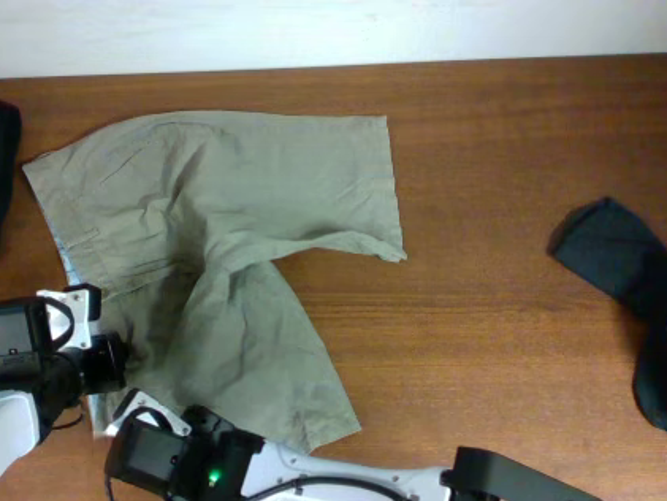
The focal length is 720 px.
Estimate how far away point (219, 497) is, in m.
0.58
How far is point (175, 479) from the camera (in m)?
0.63
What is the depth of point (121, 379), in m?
0.83
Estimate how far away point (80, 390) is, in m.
0.81
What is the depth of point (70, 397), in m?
0.80
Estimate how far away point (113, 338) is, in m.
0.83
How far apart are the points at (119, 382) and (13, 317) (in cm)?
15.7
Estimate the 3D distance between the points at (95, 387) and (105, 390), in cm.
1.3
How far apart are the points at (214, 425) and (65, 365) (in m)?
0.18
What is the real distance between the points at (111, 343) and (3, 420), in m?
0.24
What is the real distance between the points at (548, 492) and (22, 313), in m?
0.51
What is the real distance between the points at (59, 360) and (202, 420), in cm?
17.2
